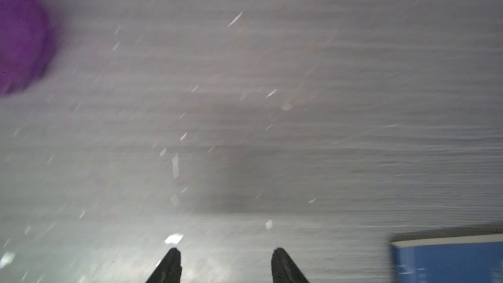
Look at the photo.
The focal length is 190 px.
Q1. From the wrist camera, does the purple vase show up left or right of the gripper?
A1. left

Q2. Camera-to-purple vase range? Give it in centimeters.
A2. 15.3 centimeters

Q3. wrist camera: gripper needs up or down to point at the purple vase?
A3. up

